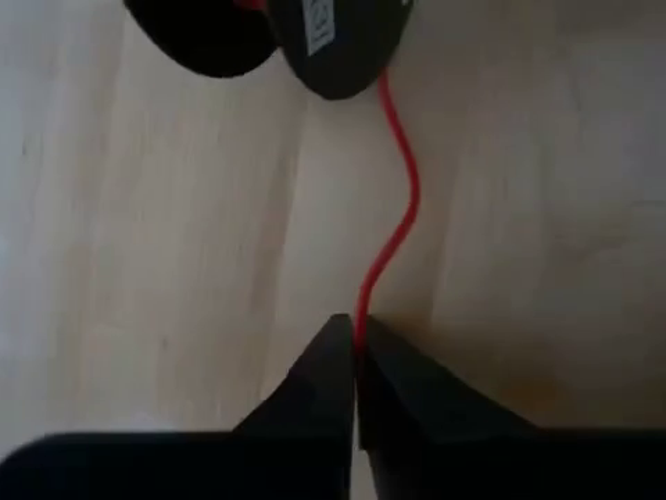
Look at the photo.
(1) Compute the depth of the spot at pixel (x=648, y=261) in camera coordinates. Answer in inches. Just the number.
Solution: 3.4
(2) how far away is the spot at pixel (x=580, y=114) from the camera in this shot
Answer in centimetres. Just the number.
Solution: 9.2
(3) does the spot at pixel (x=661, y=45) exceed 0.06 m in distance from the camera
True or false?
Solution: True.
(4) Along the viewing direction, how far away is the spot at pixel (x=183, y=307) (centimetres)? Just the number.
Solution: 14.1
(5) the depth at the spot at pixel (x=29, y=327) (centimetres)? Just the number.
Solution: 18.3
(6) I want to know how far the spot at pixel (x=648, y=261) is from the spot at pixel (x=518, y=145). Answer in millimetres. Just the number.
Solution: 33
